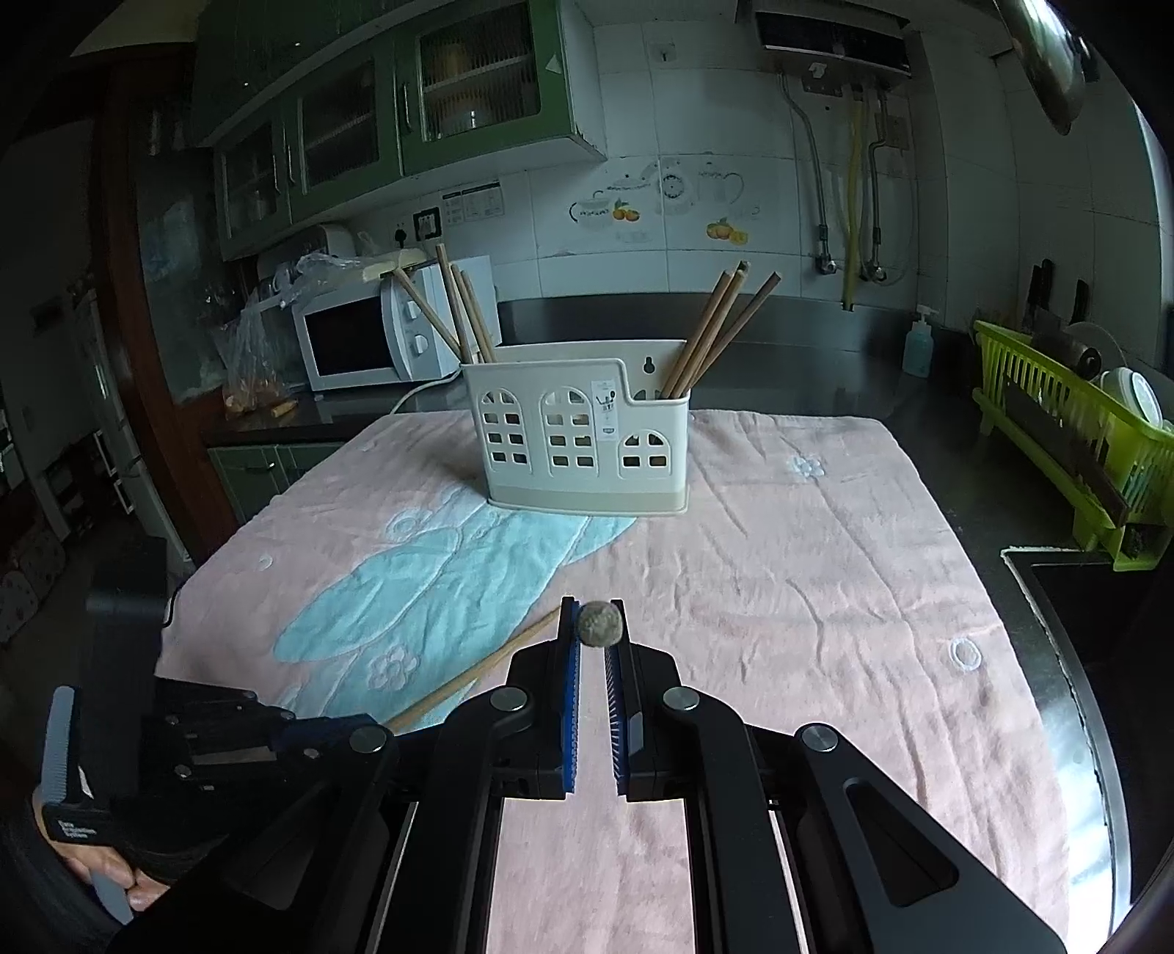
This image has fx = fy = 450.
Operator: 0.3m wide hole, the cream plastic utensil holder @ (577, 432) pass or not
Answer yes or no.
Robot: Yes.
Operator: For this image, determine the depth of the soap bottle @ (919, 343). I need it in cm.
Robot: Approximately 75cm.
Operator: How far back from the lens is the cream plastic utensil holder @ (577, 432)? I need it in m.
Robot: Approximately 0.38m.
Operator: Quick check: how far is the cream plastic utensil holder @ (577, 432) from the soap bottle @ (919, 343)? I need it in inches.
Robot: Approximately 35in.
